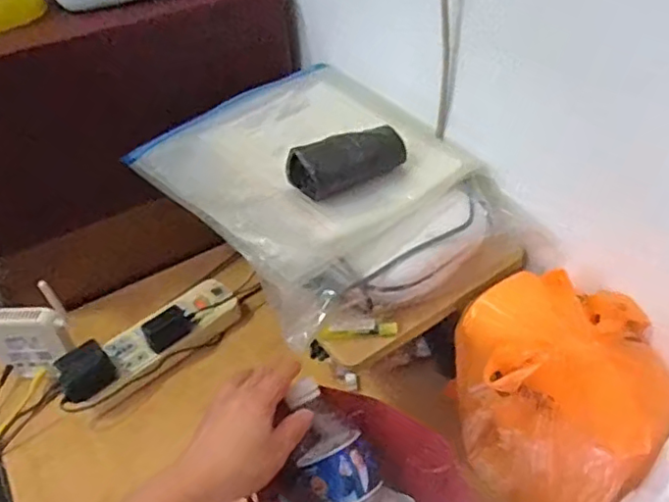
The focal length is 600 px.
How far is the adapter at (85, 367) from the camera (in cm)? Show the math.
Edges: (61, 388), (109, 357)
True span ≈ 6.9 cm
Span in pixels = √((109 − 61)² + (388 − 357)²) = 57 px
Distance from the camera = focal length × true span / span in pixels = 600 × 6.9 / 57 = 72.6 cm
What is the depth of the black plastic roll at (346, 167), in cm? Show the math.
Edges: (288, 181), (404, 143)
True span ≈ 11.8 cm
Span in pixels = √((404 − 288)² + (181 − 143)²) = 122 px
Distance from the camera = focal length × true span / span in pixels = 600 × 11.8 / 122 = 58.0 cm
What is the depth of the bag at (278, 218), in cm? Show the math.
Edges: (129, 152), (308, 349)
True span ≈ 28.7 cm
Span in pixels = √((308 − 129)² + (349 − 152)²) = 266 px
Distance from the camera = focal length × true span / span in pixels = 600 × 28.7 / 266 = 64.7 cm
